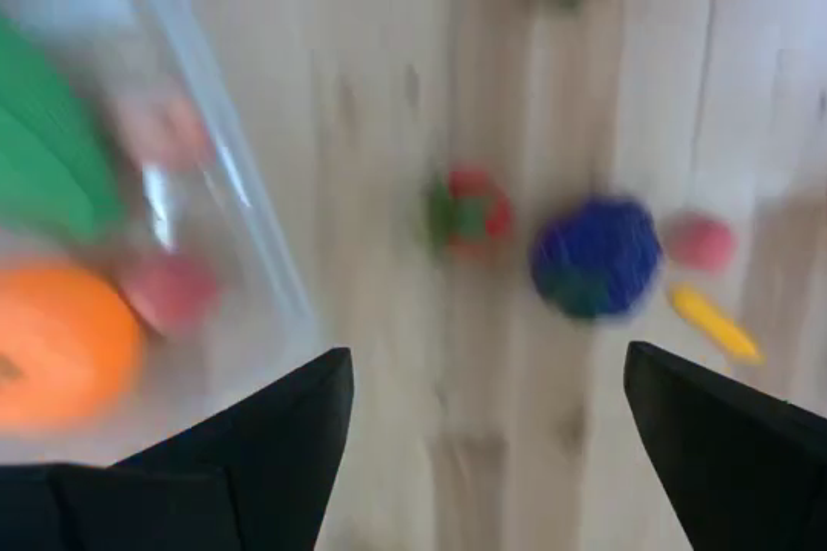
If every pixel's x is replaced by image width minus x, does the small round pink fruit near (x=703, y=238) then sit to the left or right of the orange fruit near (x=43, y=329)?
Left.
To push the orange fruit near (x=43, y=329) toward the small round pink fruit near (x=703, y=238), should I put my hand on the left or right side of the orange fruit near (x=43, y=329), as seen from the camera?
Left.
Judging sizes from this photo as if everything were the same distance away, would you overestimate or underestimate the size of the orange fruit near (x=43, y=329) relative to the small round pink fruit near (x=703, y=238)?
Overestimate.
Consider two claims. First: the small round pink fruit near (x=703, y=238) is farther from the lens than the orange fruit near (x=43, y=329). Second: the orange fruit near (x=43, y=329) is farther from the lens than the small round pink fruit near (x=703, y=238). Which one is correct, the second claim or the first claim?
The first claim.
